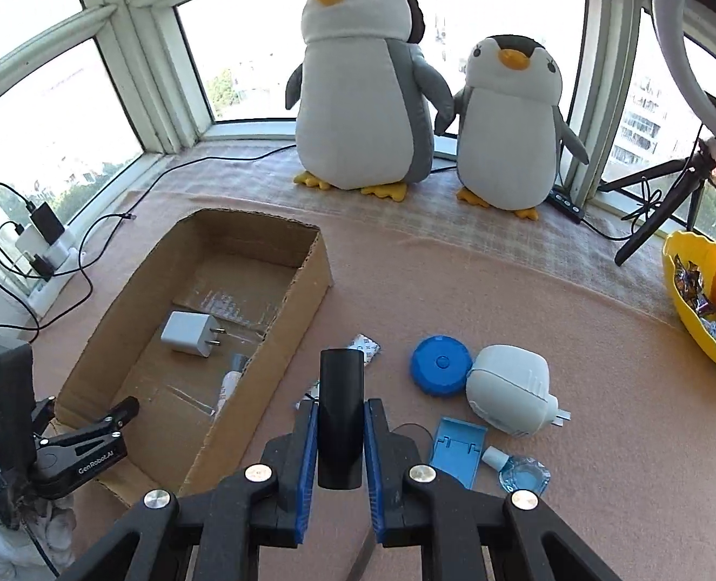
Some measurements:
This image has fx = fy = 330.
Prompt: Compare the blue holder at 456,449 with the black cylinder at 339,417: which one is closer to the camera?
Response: black cylinder

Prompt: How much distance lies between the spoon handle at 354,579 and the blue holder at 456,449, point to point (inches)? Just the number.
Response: 4.7

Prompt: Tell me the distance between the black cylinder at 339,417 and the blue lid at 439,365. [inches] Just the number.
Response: 6.1

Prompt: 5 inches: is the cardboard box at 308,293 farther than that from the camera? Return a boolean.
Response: True

